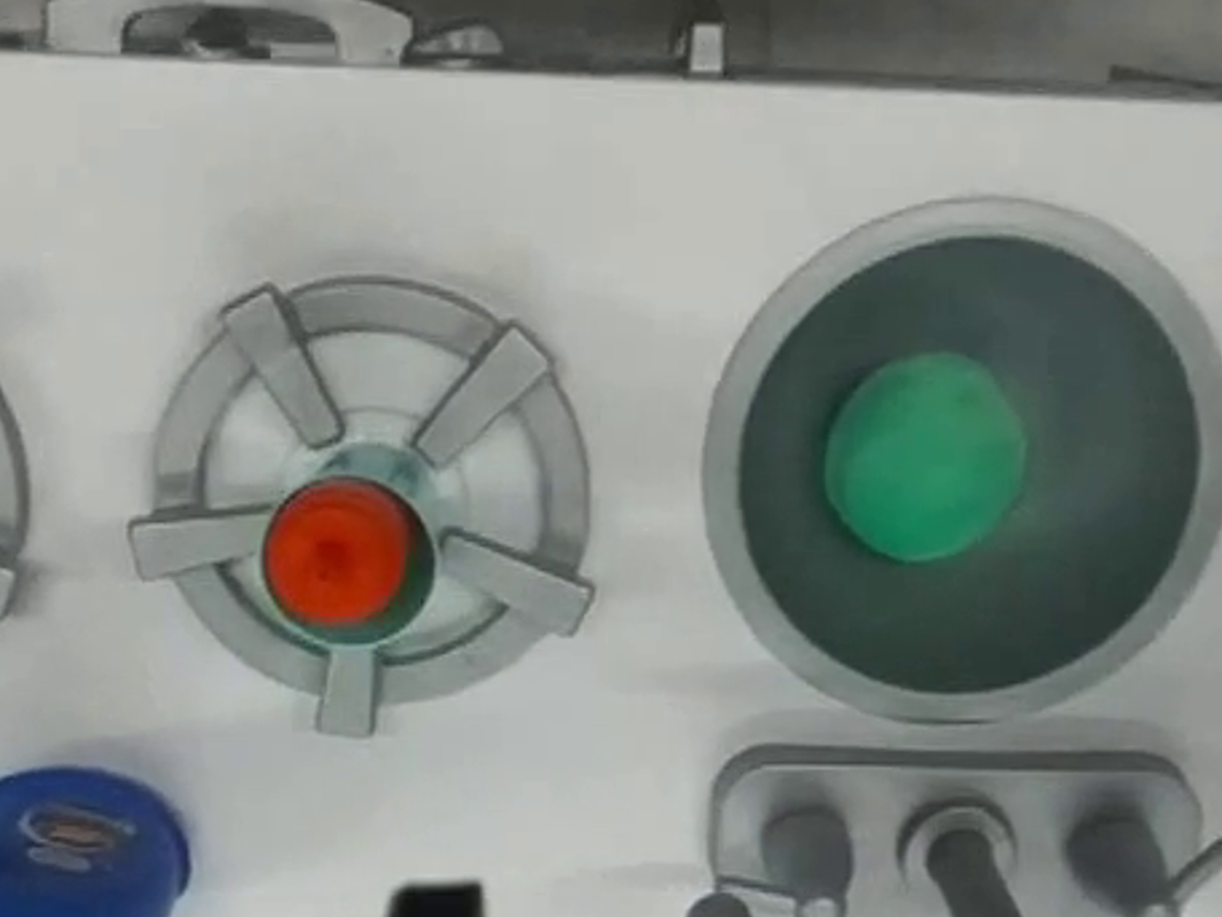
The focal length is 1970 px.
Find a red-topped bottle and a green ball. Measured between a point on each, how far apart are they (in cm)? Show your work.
Red-topped bottle: pixel (347, 553), depth ≈ 56.4 cm
Green ball: pixel (923, 459), depth ≈ 61.3 cm
Difference in the image plane ≈ 17.5 cm
Depth difference = 61.3 - 56.4 = 4.9 cm
Straight-line distance = √(difference in the image plane² + depth difference²) = √(17.5² + 4.9²) = 18.2 cm
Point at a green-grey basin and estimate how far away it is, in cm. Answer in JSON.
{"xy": [1150, 559], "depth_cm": 62.3}
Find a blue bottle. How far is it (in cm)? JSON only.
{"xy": [46, 888], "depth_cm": 59.5}
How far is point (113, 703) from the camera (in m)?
0.636
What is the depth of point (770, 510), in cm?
61.9
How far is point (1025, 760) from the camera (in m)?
0.644
